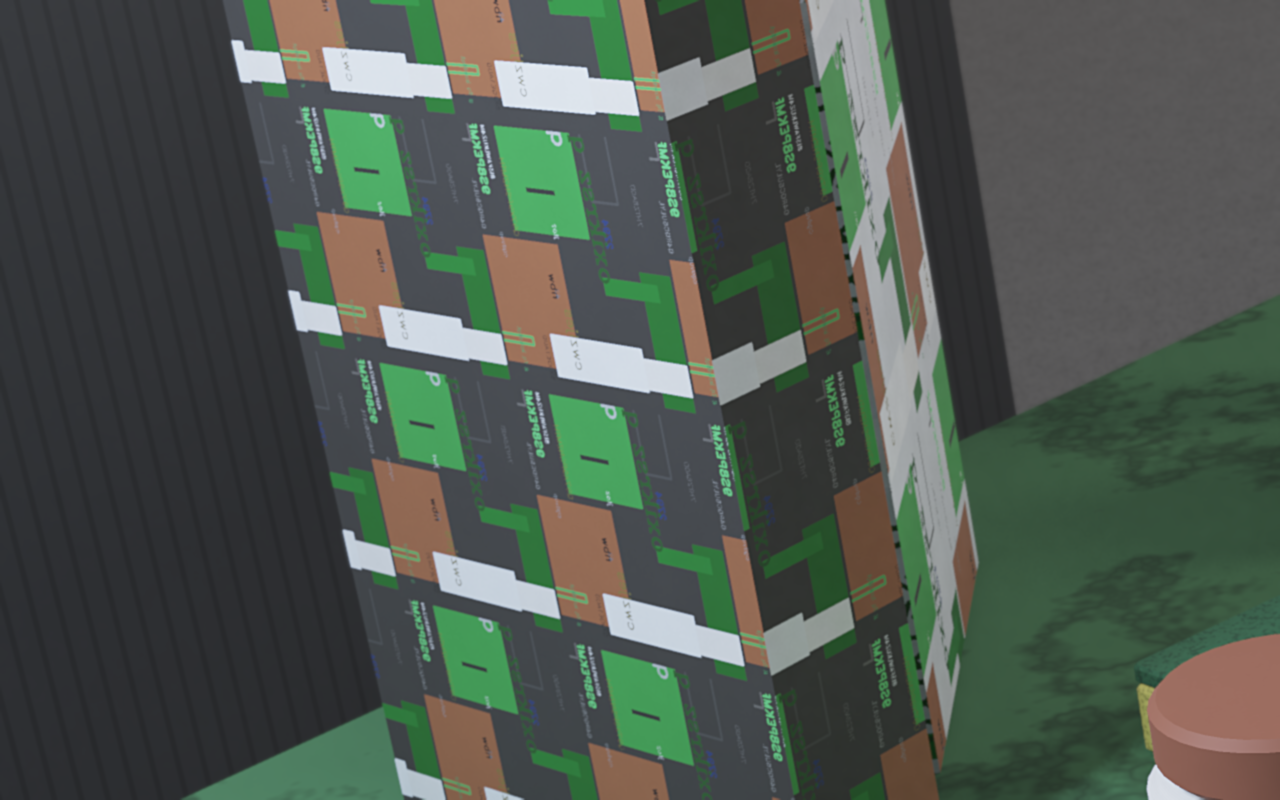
### What is the direct line distance between the surface at column 601, row 520 and the surface at column 1259, row 631 in millimetres? Digits only.
203

### What is the direct line distance between the surface at column 946, row 392 and the surface at column 616, row 63 in millimetres? Digits only.
305

### What is the direct line distance between the surface at column 1271, row 75 and the surface at column 612, row 459 in millimetres? Digits only.
3775

### What's farther from the viewpoint: the surface at column 1271, row 75 or the surface at column 601, row 520?
surface at column 1271, row 75

### The surface at column 946, row 392 or the surface at column 616, row 63, which one's closer?
surface at column 616, row 63

